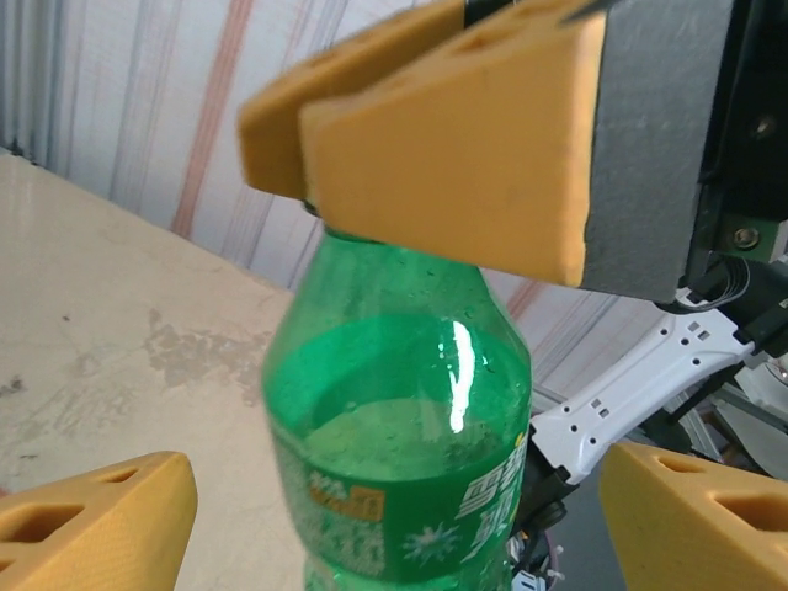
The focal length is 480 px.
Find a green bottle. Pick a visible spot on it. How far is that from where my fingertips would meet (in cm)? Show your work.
Where the fingertips would meet: at (393, 467), depth ≈ 9.4 cm
Green bottle: at (400, 419), depth ≈ 9.0 cm
Forward = object depth − fingertip depth = 9.0 − 9.4 = -0.4 cm
Right of the fingertips ≈ 0.1 cm
Down from the fingertips ≈ -1.0 cm
Distance = √(forward² + right² + down²) = √((-0.4)² + 0.1² + (-1.0)²) = 1.1 cm
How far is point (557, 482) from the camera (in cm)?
43.2
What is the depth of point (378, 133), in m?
0.06
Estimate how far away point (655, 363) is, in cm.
43.7
